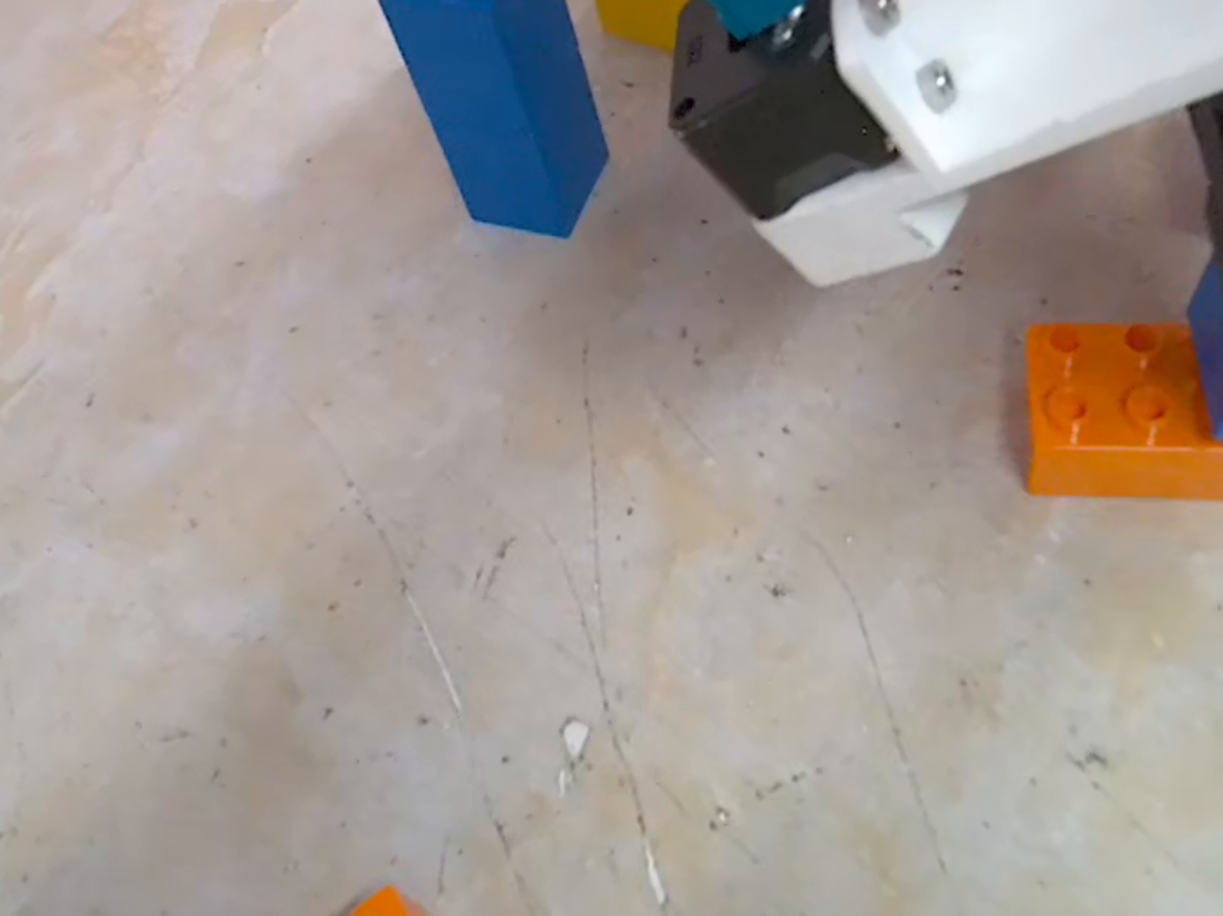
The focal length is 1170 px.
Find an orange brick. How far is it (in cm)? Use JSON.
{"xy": [1119, 392], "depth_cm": 25.1}
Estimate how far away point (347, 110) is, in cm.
37.5
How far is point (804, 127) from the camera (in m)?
0.182
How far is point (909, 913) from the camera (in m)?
0.218
